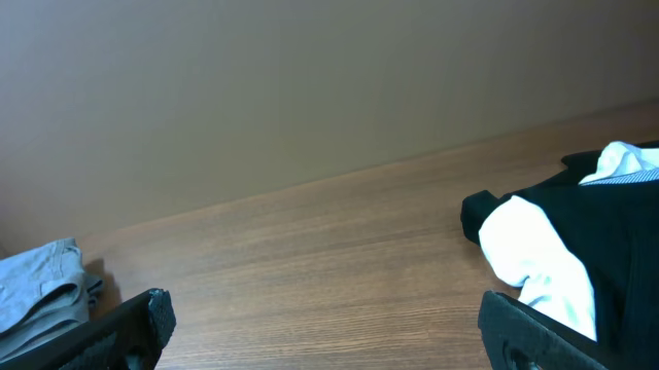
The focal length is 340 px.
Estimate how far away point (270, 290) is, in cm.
40.6
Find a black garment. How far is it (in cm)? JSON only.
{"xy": [602, 216], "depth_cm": 32.0}
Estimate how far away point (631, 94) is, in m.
0.515
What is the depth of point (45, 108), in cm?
63.8
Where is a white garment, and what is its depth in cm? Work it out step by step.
Position in the image: (533, 263)
Endpoints: (521, 292), (572, 254)
Size in pixels = √((572 - 521)² + (292 - 254)²) = 64 px
Physical size ≈ 5.4 cm
Depth = focal length · physical size / size in pixels = 340 · 5.4 / 64 = 28.7 cm
